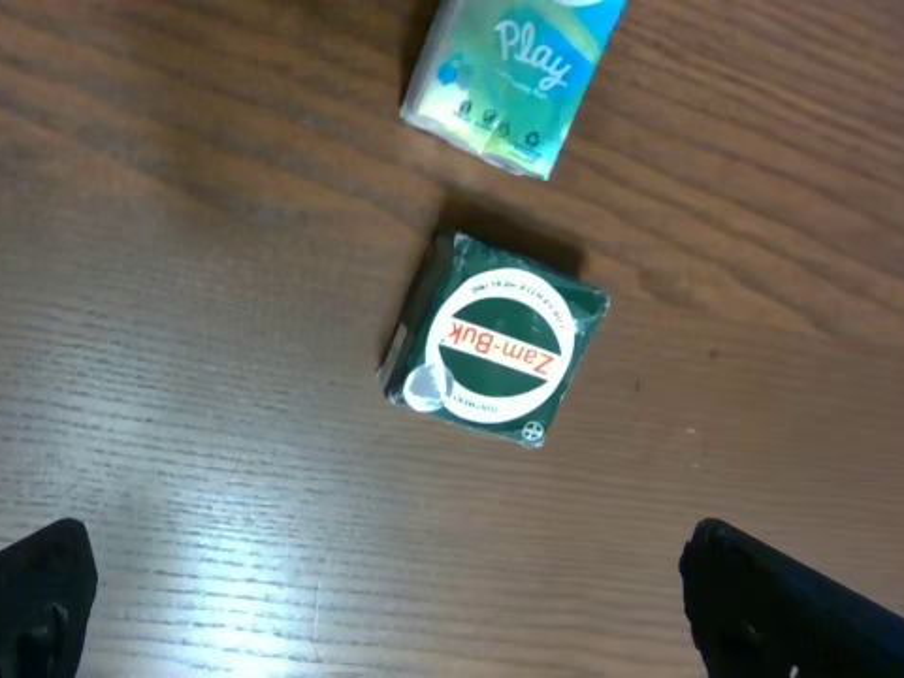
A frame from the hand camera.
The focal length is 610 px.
Is the green pack at x=501, y=317 less than 200 mm from the gripper's fingertips? Return JSON.
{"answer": true}
Approach-axis distance from fingertips to the teal Play tissue pack at x=511, y=57, please. [mm] Return JSON.
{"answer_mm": 129}
Where's the teal Play tissue pack at x=511, y=57 relative to the claw, left or right? Return JSON.
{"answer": "right"}
